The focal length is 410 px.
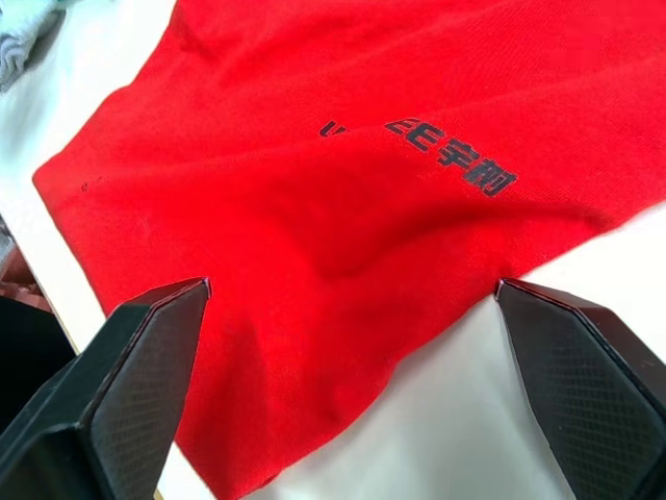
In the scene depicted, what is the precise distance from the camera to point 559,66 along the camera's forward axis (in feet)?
0.347

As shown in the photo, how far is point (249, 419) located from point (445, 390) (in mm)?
53

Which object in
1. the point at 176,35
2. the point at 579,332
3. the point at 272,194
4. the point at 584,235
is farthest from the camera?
the point at 176,35

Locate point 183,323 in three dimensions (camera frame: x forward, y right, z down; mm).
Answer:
(88, -32, 17)

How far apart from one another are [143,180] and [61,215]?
0.049 m

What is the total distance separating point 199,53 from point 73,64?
163mm

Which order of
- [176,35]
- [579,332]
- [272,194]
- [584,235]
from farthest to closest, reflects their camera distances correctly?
[176,35]
[272,194]
[584,235]
[579,332]

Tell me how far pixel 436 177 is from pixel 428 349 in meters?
0.044

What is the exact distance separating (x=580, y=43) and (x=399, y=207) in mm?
65

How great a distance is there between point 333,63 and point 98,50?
0.216 meters

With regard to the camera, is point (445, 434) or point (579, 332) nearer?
point (579, 332)

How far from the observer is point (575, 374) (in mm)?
71

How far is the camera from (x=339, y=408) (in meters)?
0.108

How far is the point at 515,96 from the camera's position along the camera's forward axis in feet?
0.347

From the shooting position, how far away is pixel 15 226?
9.66 inches

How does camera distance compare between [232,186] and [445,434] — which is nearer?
[445,434]

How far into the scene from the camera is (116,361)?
2.41 inches

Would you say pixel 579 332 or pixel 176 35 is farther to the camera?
pixel 176 35

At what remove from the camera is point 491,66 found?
0.370ft

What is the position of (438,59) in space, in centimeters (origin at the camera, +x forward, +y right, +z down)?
(12.1, 3.2, -5.6)

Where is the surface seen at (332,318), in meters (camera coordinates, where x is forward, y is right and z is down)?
(0.114, 0.000, 0.020)

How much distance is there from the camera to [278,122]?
0.149 meters

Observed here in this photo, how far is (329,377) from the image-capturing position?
0.109 metres
